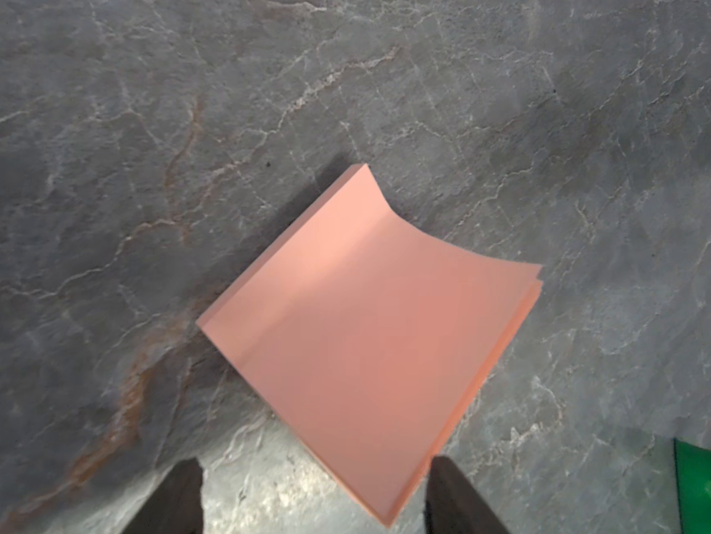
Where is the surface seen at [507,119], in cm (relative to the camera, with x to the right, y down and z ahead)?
(6.9, -6.5, 20.1)

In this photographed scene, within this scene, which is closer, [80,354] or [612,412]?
[80,354]

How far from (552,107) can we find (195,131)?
17.8 centimetres

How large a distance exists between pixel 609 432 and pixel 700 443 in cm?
9.1

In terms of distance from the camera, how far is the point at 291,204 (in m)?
0.14

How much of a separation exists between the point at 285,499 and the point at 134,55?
0.14 m

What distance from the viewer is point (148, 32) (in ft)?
0.39

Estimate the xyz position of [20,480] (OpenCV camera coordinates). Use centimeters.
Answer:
(-8.8, 5.2, 10.1)

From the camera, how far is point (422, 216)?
173 mm

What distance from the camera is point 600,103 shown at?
9.42 inches

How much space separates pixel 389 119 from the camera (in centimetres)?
16.6

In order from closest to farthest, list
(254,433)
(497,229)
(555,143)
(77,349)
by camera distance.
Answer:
1. (77,349)
2. (254,433)
3. (497,229)
4. (555,143)

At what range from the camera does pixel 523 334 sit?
20.2 cm

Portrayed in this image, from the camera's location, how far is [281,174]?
14.1 centimetres

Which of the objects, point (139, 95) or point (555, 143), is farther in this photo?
point (555, 143)

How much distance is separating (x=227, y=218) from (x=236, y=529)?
0.303 ft

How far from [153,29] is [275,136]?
4.9 cm

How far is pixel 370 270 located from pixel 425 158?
6.2cm

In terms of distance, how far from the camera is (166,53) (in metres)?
0.12

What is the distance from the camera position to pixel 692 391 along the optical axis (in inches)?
10.90

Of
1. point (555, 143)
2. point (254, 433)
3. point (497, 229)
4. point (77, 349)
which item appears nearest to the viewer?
point (77, 349)

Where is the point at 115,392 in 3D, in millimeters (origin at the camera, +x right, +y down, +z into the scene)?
(-69, 34, 113)

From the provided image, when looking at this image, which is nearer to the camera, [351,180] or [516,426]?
[351,180]
